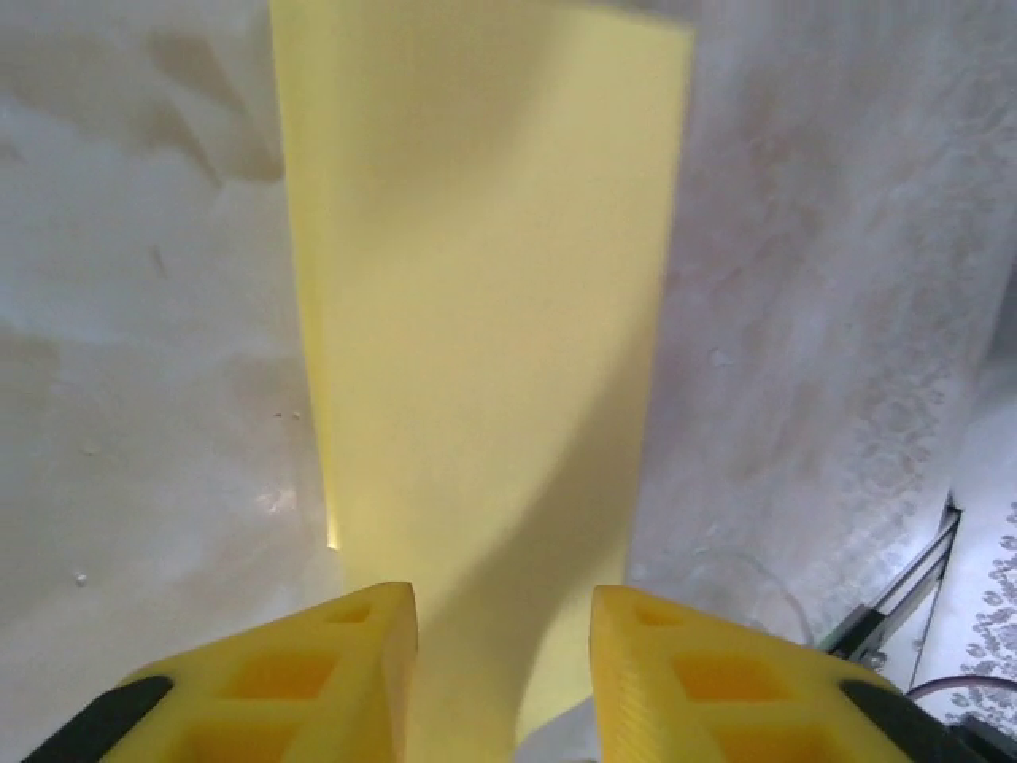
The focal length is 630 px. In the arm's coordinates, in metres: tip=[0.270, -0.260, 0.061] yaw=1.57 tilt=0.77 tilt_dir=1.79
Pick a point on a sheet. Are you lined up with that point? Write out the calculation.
Sheet: pixel (493, 317)
Going straight down, the gripper lands at: (343, 506)
Offset right in the image ≈ 0.039 m
Offset up in the image ≈ 0.034 m
Image right, in the arm's axes = (cos(yaw), sin(yaw)) = (cos(1.57), sin(1.57)) = (0.001, 1.000)
Image up, in the arm's axes = (-sin(yaw), cos(yaw)) = (-1.000, 0.001)
Move = offset right × image right + offset up × image up = 0.039 × (0.001, 1.000) + 0.034 × (-1.000, 0.001) = (-0.034, 0.039) m
New position = tip + move = (0.270, -0.260) + (-0.034, 0.039) = (0.236, -0.221) m
Length of the move = √((-0.034)² + 0.039²) = 0.052 m
Lined up (within 0.02 m)? 0.052 ≥ 0.02, so no
